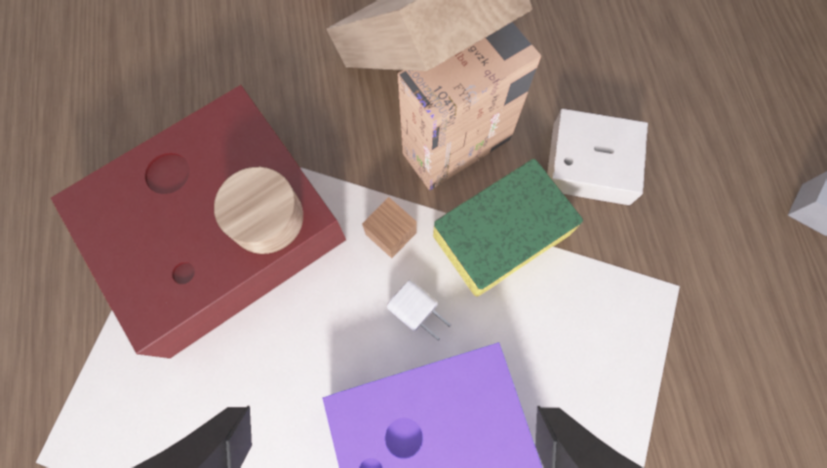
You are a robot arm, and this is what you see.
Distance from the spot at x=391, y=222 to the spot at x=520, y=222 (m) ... 0.092 metres
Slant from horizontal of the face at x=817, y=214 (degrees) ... 90°
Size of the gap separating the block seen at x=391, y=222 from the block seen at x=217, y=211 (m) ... 0.015 metres
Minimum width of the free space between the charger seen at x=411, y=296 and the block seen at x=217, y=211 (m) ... 0.059 metres
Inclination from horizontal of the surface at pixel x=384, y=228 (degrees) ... 0°
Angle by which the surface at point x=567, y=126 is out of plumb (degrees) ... 90°
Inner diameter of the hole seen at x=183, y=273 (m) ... 0.015 metres
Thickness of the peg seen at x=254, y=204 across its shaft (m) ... 0.051 metres
